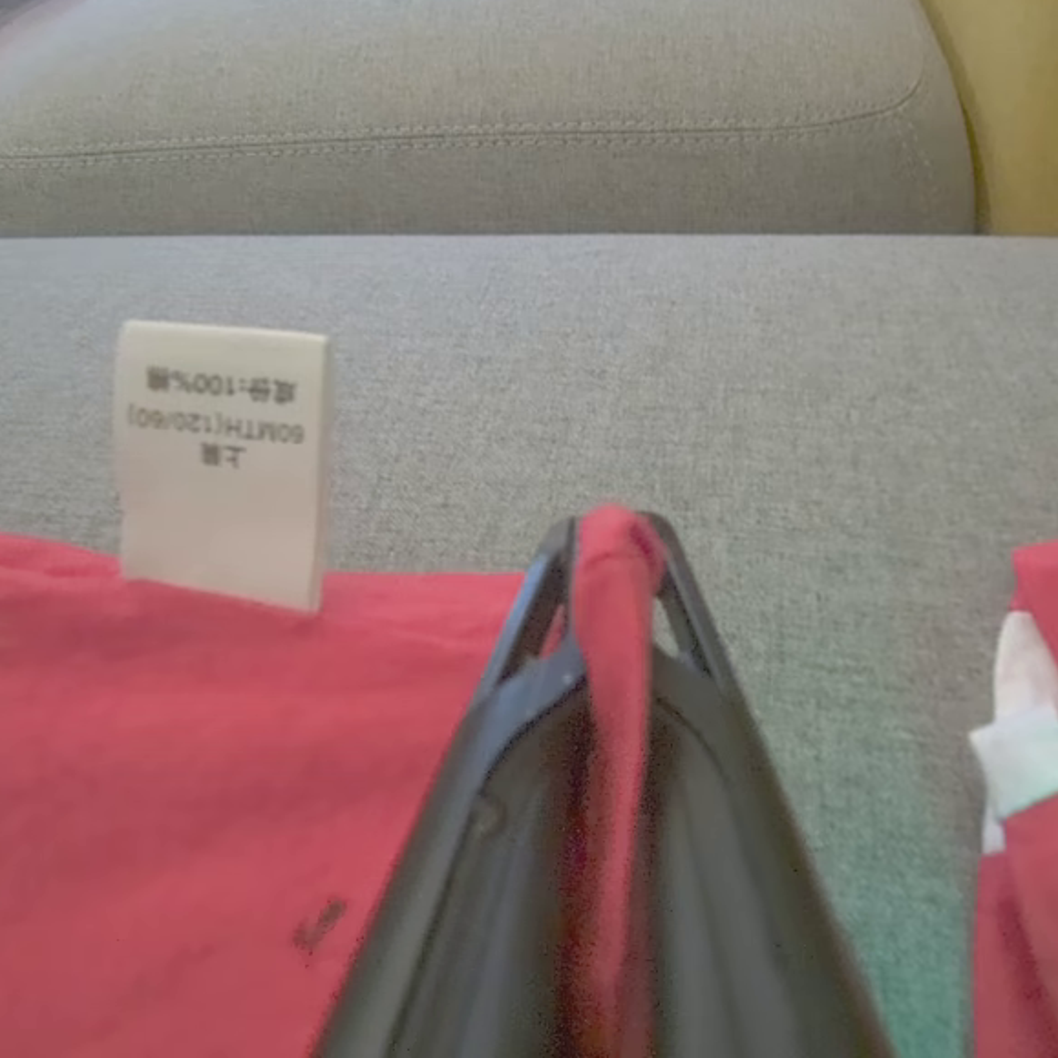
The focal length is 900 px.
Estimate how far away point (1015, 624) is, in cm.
14.3
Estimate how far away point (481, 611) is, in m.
0.115
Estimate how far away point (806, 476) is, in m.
0.177
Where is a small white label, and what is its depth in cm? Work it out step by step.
Pixel: (223, 465)
Edges: (212, 592), (225, 327)
Apparent size = √((225 − 212)² + (592 − 327)²) = 265 px
Actual size ≈ 3.2 cm
Depth = focal length × actual size ÷ apparent size = 900 × 3.2 ÷ 265 = 10.9 cm
